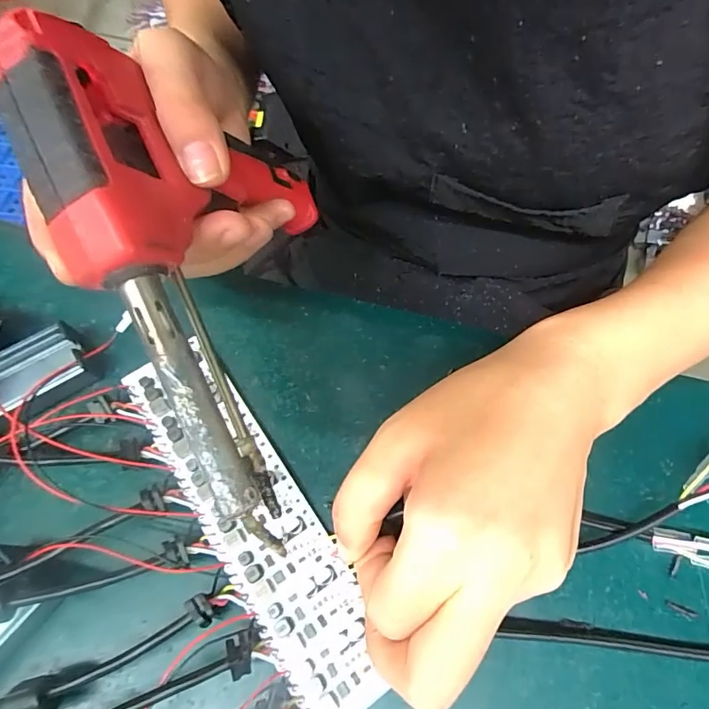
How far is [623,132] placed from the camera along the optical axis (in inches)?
7.12

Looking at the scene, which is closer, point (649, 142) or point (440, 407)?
point (440, 407)

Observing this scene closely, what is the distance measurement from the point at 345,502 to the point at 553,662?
0.103 meters

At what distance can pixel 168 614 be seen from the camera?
0.190 meters

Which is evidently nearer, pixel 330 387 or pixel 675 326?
pixel 675 326

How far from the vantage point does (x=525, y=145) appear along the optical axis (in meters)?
0.195

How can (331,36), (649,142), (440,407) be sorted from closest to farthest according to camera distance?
1. (440,407)
2. (649,142)
3. (331,36)

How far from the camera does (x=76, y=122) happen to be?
0.517 feet

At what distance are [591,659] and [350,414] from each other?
141 millimetres

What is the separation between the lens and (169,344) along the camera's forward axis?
0.161 meters

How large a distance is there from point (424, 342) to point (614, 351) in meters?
0.091

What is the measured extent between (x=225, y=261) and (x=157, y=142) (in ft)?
0.158

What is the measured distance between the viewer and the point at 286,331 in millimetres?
240

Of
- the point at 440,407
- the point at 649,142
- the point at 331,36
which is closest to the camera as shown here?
the point at 440,407

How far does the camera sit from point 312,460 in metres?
0.210

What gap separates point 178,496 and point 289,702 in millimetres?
92

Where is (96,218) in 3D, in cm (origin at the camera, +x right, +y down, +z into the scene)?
(-7.6, -4.0, 15.4)

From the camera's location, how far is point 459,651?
127 millimetres

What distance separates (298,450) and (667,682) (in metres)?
0.175

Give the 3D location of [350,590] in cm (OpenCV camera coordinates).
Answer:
(-0.1, 9.5, 18.0)

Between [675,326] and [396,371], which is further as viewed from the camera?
[396,371]

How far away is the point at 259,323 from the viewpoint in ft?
0.797

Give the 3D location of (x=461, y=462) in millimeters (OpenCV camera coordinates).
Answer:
(33, 33, 136)
